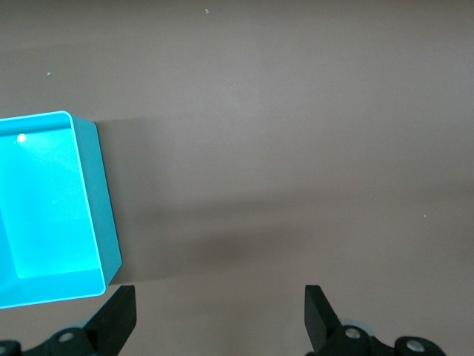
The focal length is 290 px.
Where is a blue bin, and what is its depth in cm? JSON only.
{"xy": [60, 252], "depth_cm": 58.0}
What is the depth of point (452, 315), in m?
0.620
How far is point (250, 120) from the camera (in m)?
0.549
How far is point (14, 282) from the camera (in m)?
0.569
